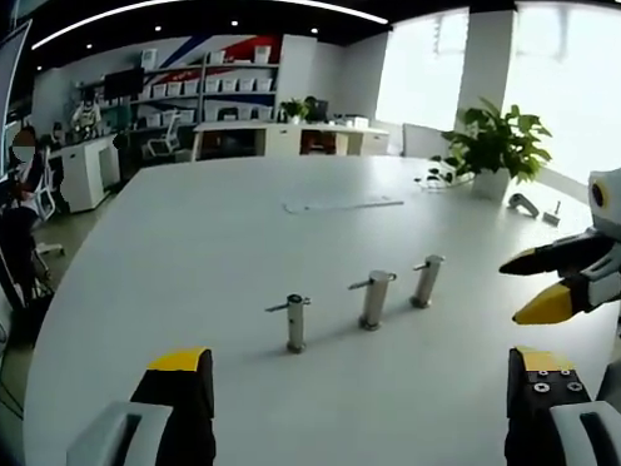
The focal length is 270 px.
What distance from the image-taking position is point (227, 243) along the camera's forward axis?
1.350 feet

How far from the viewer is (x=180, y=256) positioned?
1.213 ft

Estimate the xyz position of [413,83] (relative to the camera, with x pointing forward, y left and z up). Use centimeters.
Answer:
(322.7, -142.6, 221.9)

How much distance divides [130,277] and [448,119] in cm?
347.2

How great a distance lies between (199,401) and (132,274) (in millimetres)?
331

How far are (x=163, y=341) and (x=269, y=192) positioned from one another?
47.2 centimetres

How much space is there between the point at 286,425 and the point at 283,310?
13.6 centimetres

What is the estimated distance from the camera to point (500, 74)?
1.843 meters

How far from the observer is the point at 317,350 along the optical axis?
9.34 inches

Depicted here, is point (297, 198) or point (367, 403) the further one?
point (297, 198)

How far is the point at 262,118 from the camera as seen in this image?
4814 mm

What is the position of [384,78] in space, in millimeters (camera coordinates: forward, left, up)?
(3817, -1162, 2638)

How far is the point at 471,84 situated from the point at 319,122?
2.166 meters

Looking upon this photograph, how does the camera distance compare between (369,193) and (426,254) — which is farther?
(369,193)

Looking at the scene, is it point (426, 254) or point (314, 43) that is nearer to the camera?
point (426, 254)

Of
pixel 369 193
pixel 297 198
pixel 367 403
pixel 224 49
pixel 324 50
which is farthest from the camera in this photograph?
pixel 324 50

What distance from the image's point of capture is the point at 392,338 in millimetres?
249

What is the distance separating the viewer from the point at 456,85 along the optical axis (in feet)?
8.362

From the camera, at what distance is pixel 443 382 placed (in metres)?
0.194

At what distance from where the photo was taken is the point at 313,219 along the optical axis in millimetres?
510

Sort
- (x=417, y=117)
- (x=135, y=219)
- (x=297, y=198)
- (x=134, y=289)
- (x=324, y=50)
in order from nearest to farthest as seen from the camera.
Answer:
(x=134, y=289), (x=135, y=219), (x=297, y=198), (x=417, y=117), (x=324, y=50)

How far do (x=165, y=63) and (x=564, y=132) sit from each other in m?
6.405

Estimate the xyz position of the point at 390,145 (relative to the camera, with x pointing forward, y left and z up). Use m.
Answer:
(3.886, -1.219, 1.383)
